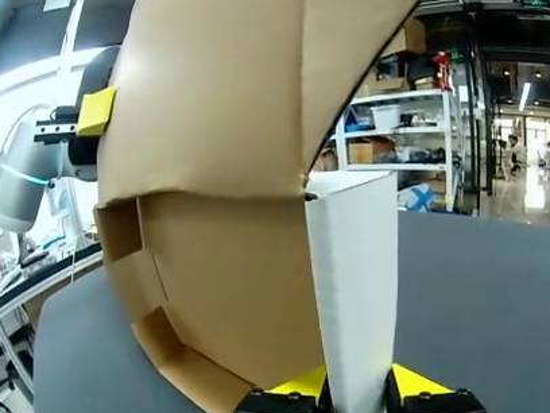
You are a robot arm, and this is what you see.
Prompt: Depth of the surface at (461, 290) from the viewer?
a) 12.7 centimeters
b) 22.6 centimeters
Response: b)

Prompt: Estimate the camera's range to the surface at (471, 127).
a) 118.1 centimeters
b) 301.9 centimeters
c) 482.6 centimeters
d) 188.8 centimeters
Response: d)

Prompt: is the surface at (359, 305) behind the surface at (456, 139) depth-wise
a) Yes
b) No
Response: b)

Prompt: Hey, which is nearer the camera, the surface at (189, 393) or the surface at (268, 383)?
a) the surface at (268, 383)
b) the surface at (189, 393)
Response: a)

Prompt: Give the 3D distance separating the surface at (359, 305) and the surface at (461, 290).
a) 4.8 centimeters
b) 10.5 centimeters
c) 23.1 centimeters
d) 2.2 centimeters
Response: c)

